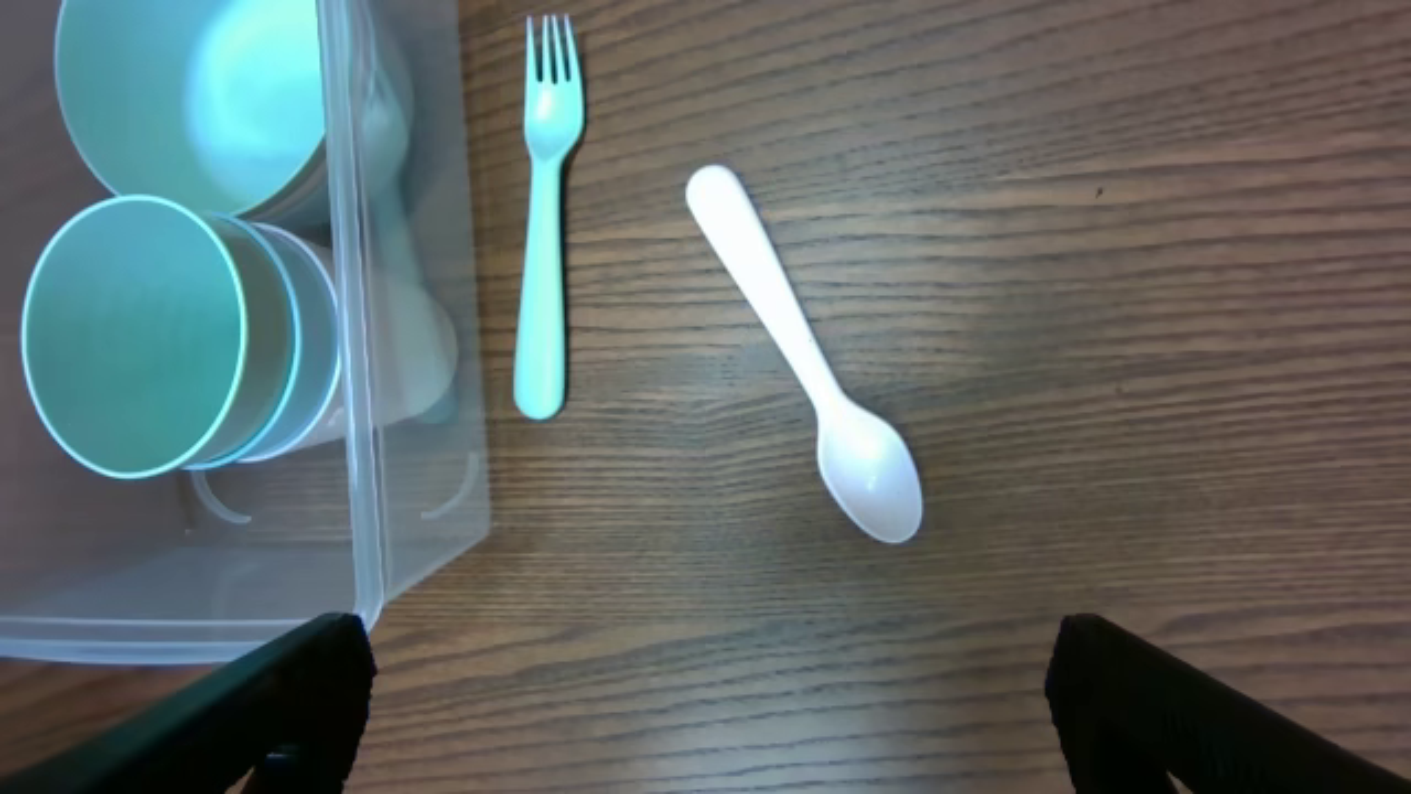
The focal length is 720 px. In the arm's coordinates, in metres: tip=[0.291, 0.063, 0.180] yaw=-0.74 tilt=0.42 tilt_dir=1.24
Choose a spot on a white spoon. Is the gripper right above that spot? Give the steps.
White spoon: pixel (865, 459)
Spot straight below the gripper: (784, 461)
Error right in the image ≈ 0.031 m
Error up in the image ≈ 0.004 m
Image right, in the arm's axes = (cos(yaw), sin(yaw)) = (cos(-0.74), sin(-0.74)) = (0.738, -0.674)
Image up, in the arm's axes = (-sin(yaw), cos(yaw)) = (0.674, 0.738)
Move = error right × image right + error up × image up = 0.031 × (0.738, -0.674) + 0.004 × (0.674, 0.738) = (0.026, -0.018) m
Goal = tip + move = (0.291, 0.063) + (0.026, -0.018) = (0.317, 0.045) m
Length of the move = √(0.026² + (-0.018)²) = 0.032 m
Lined up (within 0.02 m)? 0.032 ≥ 0.02, so no
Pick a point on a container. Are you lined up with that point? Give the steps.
Container: pixel (331, 539)
Spot straight below the gripper: (784, 461)
Error right in the image ≈ -0.204 m
Error up in the image ≈ -0.042 m
Image right, in the arm's axes = (cos(yaw), sin(yaw)) = (cos(-0.74), sin(-0.74)) = (0.738, -0.674)
Image up, in the arm's axes = (-sin(yaw), cos(yaw)) = (0.674, 0.738)
Move = error right × image right + error up × image up = -0.204 × (0.738, -0.674) + (-0.042) × (0.674, 0.738) = (-0.179, 0.107) m
Goal = tip + move = (0.291, 0.063) + (-0.179, 0.107) = (0.112, 0.170) m
Length of the move = √((-0.179)² + 0.107²) = 0.209 m
Lined up (within 0.02 m)? 0.209 ≥ 0.02, so no
